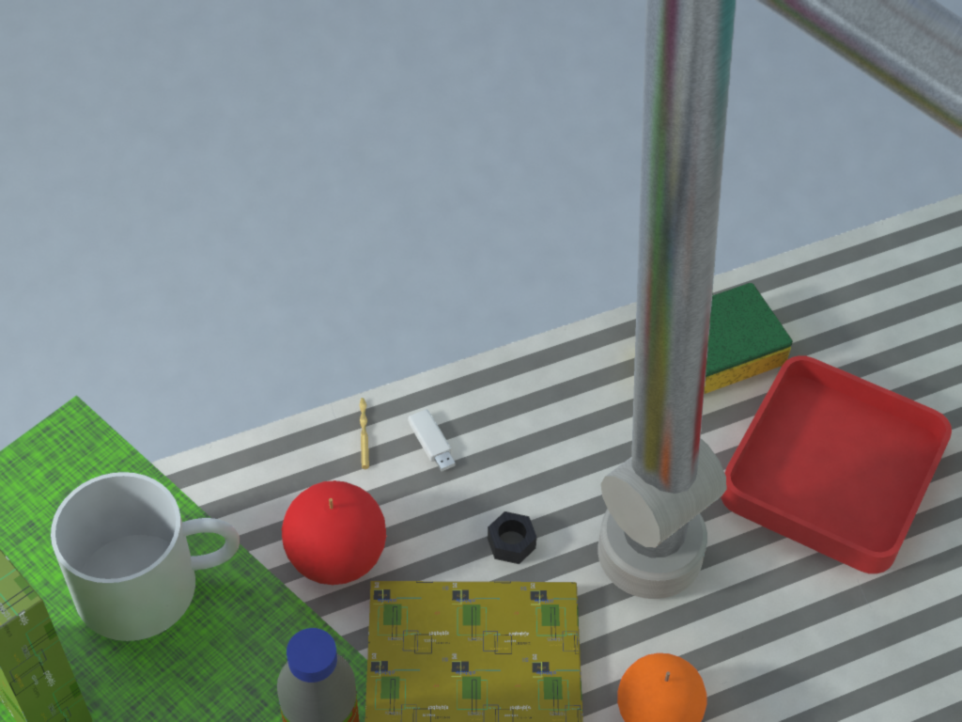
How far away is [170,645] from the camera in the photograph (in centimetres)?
115.4

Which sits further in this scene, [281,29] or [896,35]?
[281,29]

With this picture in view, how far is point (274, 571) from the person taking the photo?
119.2cm

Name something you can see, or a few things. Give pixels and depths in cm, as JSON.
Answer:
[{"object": "tray", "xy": [836, 463], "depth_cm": 125.3}, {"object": "nut", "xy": [514, 525], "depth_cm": 120.8}]

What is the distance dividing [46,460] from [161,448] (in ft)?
3.717

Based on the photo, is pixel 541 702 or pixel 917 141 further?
pixel 917 141

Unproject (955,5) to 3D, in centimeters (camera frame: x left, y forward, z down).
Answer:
(-86.7, 297.5, -64.9)

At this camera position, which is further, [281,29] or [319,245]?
[281,29]

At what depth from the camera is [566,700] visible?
1121mm

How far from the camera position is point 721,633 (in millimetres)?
1168

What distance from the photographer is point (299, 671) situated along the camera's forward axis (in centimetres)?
97.7

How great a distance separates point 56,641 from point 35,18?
2115mm

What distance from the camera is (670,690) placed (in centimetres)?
108.1

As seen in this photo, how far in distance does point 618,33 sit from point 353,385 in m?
0.895

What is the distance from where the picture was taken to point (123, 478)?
1.141 meters

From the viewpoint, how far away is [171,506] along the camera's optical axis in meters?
1.135

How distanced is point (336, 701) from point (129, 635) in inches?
8.47

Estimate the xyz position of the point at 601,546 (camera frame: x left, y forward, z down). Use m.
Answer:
(-0.087, 1.180, 0.134)
